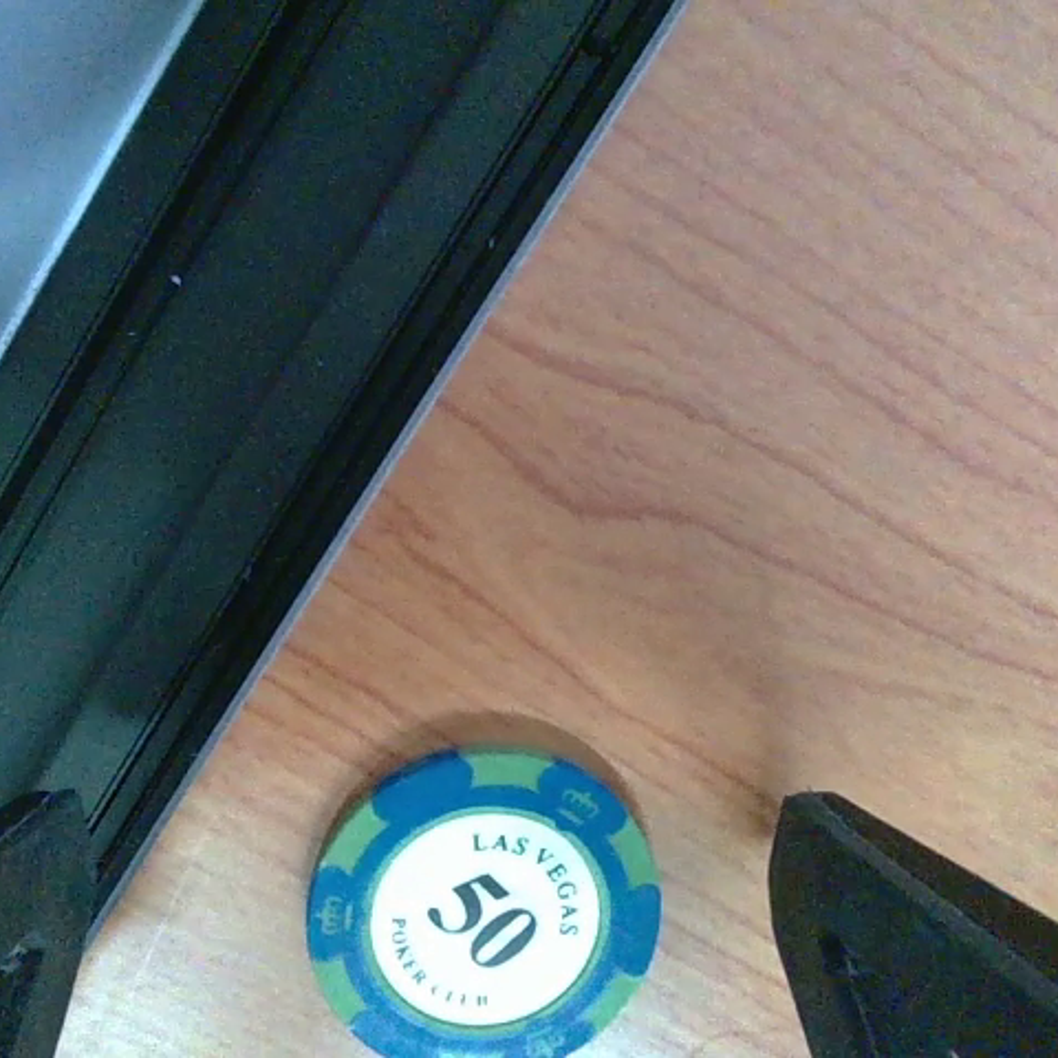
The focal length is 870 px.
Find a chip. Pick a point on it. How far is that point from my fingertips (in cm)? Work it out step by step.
Where the fingertips would meet: at (432, 843), depth ≈ 9.5 cm
Chip: at (486, 893), depth ≈ 9.5 cm
Ahead = object depth - fingertip depth = 9.5 - 9.5 = 0.0 cm
Right of the fingertips ≈ 0.6 cm
Down from the fingertips ≈ 0.5 cm
Straight-line distance = sqrt(ahead^2 + right^2 + down^2) = sqrt(0.0^2 + 0.6^2 + 0.5^2) = 0.8 cm
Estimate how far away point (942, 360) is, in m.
0.09
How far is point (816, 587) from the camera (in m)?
0.09
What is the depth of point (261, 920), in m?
0.10
